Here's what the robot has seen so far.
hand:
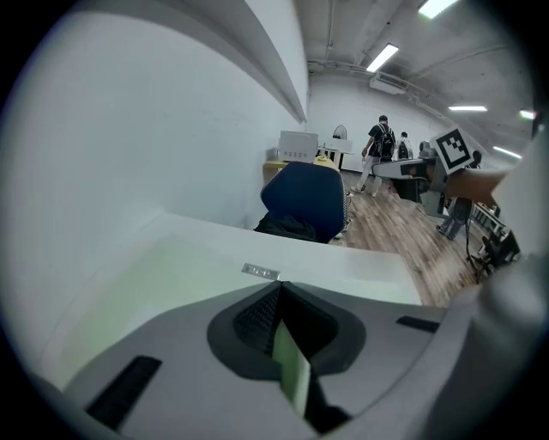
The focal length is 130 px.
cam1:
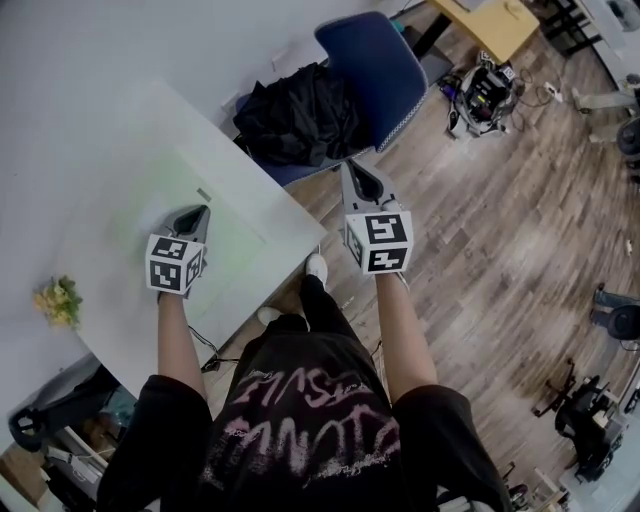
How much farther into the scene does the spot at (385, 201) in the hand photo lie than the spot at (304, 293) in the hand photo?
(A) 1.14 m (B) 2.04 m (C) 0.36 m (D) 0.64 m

B

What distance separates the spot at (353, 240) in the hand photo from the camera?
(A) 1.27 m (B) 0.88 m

A

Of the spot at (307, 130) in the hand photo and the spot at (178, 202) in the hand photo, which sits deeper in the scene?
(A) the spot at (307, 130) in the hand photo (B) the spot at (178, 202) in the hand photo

A

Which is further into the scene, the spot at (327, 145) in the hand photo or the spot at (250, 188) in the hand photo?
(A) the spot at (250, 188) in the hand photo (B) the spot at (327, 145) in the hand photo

B

